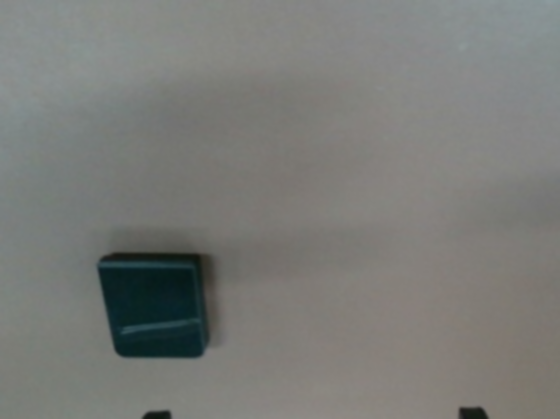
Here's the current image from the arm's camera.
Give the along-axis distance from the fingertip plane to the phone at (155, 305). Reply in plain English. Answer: Ignoring sideways offset, the phone at (155, 305) is ahead of the fingertips along the tool axis by 19.6 cm.
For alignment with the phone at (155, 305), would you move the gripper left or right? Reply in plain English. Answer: With respect to the fingers, the phone at (155, 305) is located on the left.
